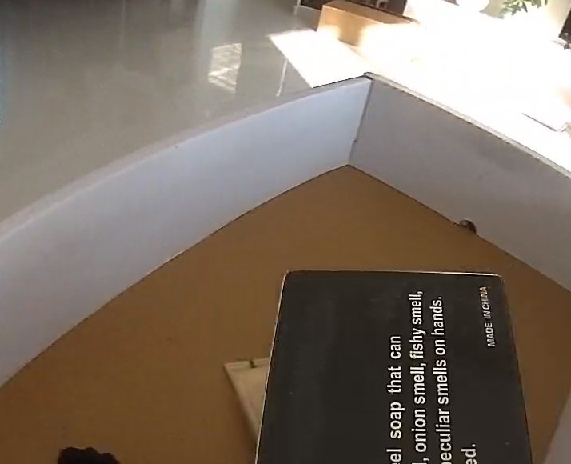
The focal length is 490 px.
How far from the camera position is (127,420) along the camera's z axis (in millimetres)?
247

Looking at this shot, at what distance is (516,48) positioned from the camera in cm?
253.5

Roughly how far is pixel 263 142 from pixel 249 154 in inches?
0.60

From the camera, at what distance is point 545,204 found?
390mm

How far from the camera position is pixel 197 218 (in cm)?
36.4

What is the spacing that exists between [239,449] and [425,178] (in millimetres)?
312

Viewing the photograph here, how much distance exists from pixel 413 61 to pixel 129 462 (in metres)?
2.805

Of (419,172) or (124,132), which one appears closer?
(419,172)

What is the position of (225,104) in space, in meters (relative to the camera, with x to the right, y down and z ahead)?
(-0.271, -0.561, 2.099)

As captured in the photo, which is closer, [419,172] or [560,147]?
[419,172]

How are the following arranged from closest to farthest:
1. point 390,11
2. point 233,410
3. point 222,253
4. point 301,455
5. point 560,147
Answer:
point 301,455, point 233,410, point 222,253, point 560,147, point 390,11

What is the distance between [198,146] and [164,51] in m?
2.638

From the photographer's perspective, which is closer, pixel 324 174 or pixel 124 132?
pixel 324 174

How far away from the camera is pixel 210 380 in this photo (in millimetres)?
272

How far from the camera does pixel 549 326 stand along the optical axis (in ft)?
1.144

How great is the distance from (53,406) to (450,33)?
10.010 feet

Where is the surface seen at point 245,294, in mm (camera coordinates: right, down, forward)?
(-27, 42, 332)

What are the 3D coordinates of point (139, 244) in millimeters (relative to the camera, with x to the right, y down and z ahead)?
(-99, 4, 326)

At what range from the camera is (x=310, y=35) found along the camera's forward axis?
118.97 inches

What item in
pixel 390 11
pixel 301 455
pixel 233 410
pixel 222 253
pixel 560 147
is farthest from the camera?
pixel 390 11

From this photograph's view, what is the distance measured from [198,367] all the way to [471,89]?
277.1cm

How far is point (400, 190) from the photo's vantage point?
472 mm

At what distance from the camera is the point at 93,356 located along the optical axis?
27.9 centimetres
